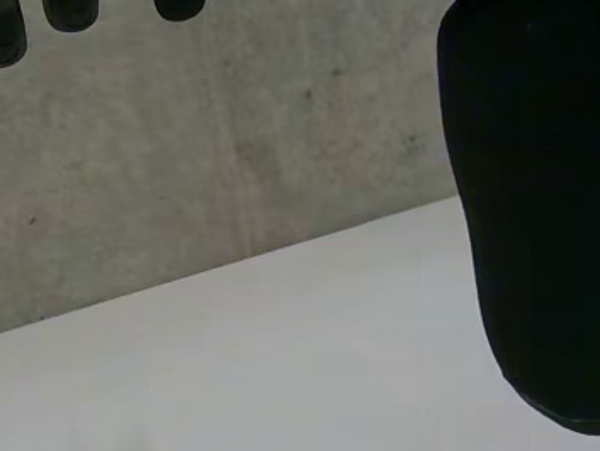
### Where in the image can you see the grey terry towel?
There isn't a grey terry towel in this view.

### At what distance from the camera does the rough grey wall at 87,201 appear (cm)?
Approximately 64.7 cm.

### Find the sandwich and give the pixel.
This photo doesn't show any sandwich.

